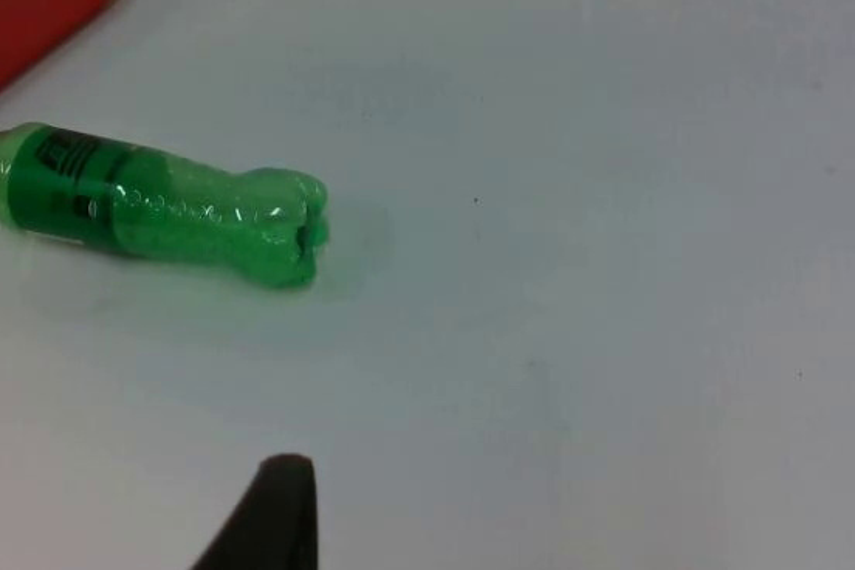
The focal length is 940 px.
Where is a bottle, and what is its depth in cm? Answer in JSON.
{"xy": [109, 194], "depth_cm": 46.7}
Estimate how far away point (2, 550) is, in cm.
40.6
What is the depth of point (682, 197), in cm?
52.3
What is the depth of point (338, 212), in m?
0.525
